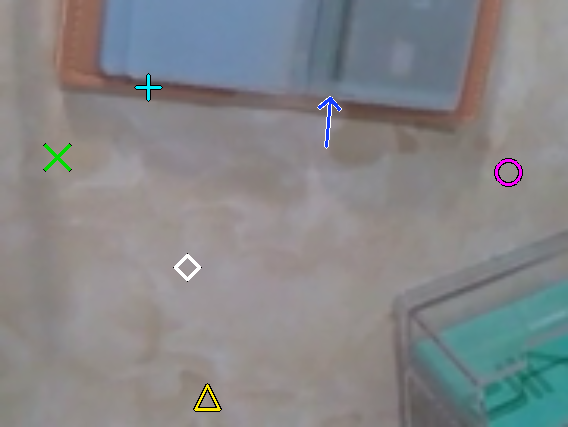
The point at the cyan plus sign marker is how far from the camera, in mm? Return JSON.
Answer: {"estimate_mm": 262}
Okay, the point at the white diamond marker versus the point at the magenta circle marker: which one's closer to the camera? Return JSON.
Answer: {"estimate": "point at the white diamond marker"}
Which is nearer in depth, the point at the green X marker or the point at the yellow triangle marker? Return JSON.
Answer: {"estimate": "point at the green X marker"}
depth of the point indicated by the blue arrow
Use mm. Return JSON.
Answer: {"estimate_mm": 288}
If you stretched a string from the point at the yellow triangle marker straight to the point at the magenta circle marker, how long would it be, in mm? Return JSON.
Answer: {"estimate_mm": 150}
